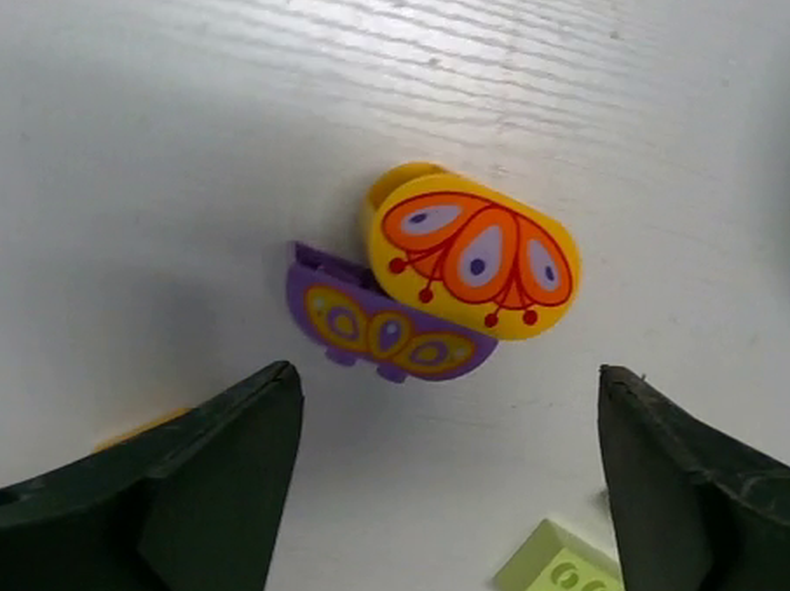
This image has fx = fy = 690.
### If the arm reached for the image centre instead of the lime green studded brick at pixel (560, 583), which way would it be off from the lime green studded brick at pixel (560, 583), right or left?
left

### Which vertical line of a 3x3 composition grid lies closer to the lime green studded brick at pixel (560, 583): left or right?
right

